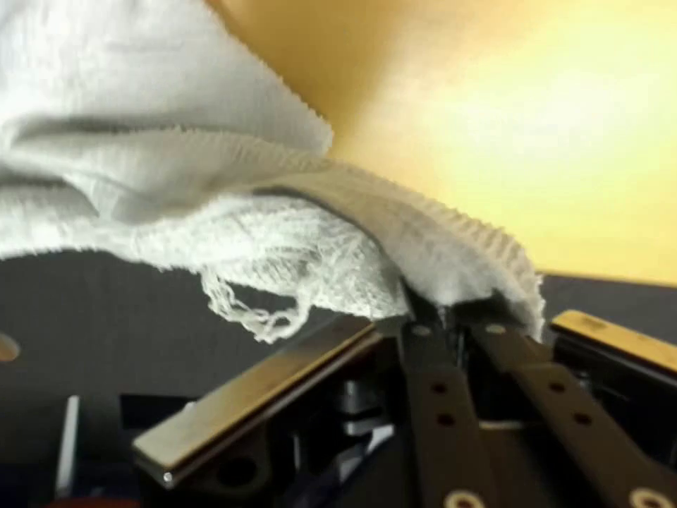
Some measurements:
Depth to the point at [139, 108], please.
9.0 in
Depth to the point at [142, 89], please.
8.8 in
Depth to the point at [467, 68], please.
9.9 in
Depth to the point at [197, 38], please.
8.7 in
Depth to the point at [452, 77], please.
10.0 in
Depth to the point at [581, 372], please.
4.6 in
